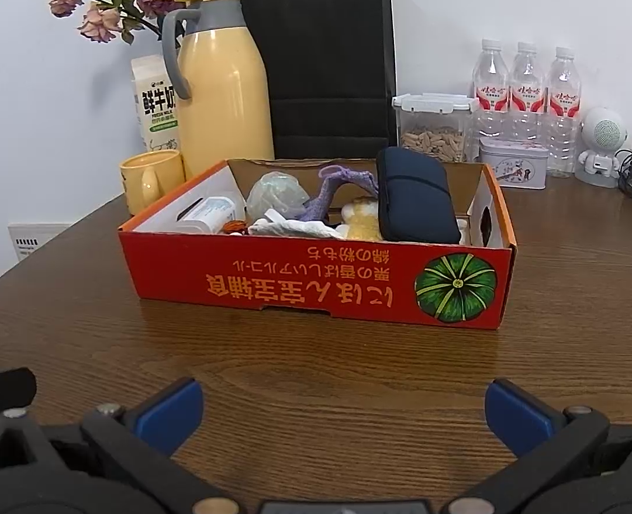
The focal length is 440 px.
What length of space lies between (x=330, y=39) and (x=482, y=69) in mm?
257

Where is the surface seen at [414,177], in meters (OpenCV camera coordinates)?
(0.089, -0.073, 0.386)

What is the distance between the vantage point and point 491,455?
21.1 centimetres

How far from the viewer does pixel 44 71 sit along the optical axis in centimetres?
90.3

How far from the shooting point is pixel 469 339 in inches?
11.99

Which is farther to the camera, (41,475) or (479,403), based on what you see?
(479,403)

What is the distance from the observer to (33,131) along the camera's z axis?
0.998 meters

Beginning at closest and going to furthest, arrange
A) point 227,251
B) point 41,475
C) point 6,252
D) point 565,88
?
point 41,475 → point 227,251 → point 565,88 → point 6,252

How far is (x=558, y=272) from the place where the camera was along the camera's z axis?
1.247 ft

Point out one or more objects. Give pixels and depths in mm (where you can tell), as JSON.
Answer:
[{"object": "clear crumpled bag", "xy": [278, 194]}, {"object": "white bottle", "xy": [211, 214], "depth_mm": 396}, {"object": "white crumpled bag", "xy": [287, 227], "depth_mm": 326}, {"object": "navy case", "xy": [415, 197], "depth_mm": 364}, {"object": "purple cloth", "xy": [321, 200], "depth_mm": 396}, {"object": "yellow plush", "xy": [363, 214], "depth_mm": 390}]

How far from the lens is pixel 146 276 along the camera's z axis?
37.7cm

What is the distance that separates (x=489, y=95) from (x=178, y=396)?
2.242 ft

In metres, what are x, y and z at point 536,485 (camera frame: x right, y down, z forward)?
(0.035, 0.036, 0.056)

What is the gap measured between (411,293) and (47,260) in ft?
1.564

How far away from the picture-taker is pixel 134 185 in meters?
0.584

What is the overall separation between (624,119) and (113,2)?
941mm

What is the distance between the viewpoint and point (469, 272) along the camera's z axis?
290 mm

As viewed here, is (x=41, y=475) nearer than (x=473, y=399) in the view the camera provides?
Yes
